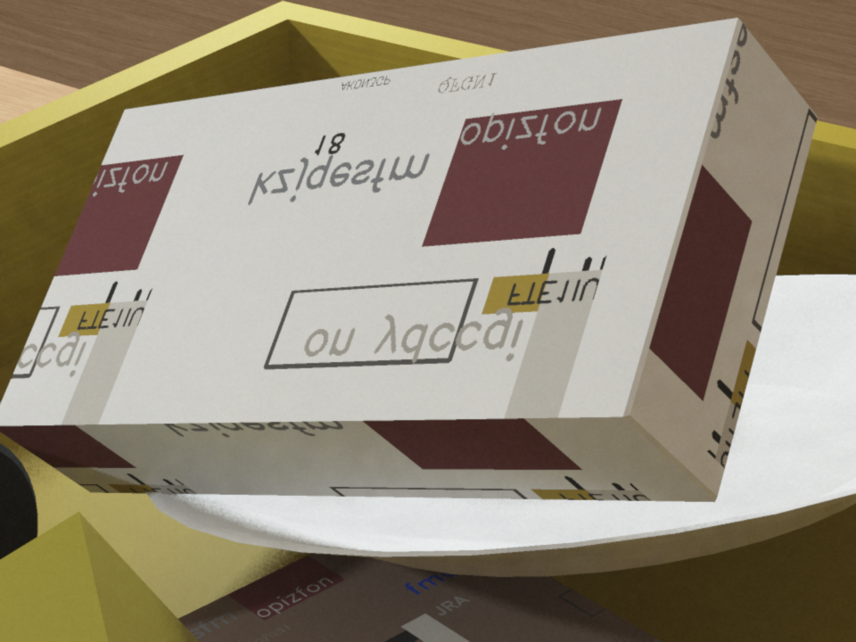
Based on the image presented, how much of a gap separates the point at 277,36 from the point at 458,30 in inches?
86.63

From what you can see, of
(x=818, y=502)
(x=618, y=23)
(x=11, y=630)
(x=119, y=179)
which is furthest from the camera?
(x=618, y=23)

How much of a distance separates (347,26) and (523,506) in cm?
28.0

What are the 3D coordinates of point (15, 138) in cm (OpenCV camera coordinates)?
(-12.8, -5.6, 67.1)

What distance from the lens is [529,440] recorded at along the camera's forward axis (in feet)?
1.375

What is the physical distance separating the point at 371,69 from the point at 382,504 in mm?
245

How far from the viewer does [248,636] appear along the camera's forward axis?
19.82 inches

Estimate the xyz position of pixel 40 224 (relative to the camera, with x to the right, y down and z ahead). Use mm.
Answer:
(-123, -31, 688)

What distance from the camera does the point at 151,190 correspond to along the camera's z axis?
0.522m

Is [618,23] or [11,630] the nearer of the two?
[11,630]

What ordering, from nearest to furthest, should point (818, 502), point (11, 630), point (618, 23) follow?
1. point (11, 630)
2. point (818, 502)
3. point (618, 23)

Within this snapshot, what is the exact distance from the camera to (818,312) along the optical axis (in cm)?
61.4

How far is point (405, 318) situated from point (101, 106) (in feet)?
0.918

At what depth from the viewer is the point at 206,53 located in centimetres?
73.3

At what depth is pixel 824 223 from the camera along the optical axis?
66.2 cm

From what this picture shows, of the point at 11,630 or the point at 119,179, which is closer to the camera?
the point at 11,630

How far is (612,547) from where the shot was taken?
1.447 ft

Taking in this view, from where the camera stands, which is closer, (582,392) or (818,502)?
(582,392)

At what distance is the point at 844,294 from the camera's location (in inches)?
24.23

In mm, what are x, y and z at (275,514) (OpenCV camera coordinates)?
(-37, 47, 522)

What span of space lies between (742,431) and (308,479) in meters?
0.132

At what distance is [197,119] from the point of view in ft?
1.725

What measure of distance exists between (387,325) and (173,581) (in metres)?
0.161
